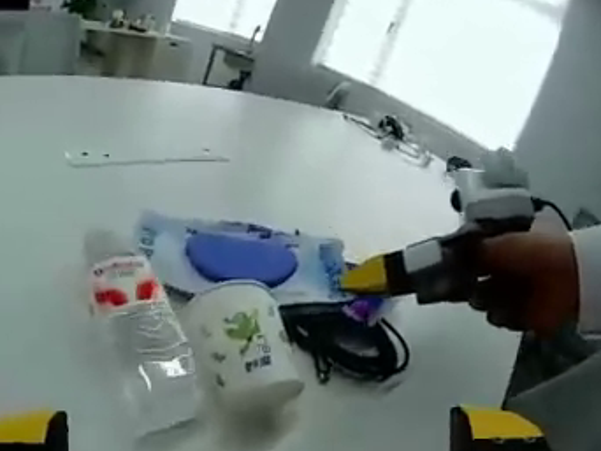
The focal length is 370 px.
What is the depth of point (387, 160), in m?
1.161
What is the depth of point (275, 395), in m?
0.226
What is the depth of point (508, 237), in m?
0.240
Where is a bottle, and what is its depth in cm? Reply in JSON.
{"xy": [130, 304], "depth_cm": 22.8}
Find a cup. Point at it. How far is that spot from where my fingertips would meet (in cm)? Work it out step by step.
Where the fingertips would meet: pixel (252, 395), depth: about 12.4 cm
Cup: pixel (232, 322), depth: about 24.2 cm
Forward = object depth - fingertip depth = 24.2 - 12.4 = 11.8 cm
Right of the fingertips: about -1.5 cm
Down from the fingertips: about -0.4 cm
Distance = sqrt(forward^2 + right^2 + down^2) = sqrt(11.8^2 + (-1.5)^2 + (-0.4)^2) = 11.9 cm
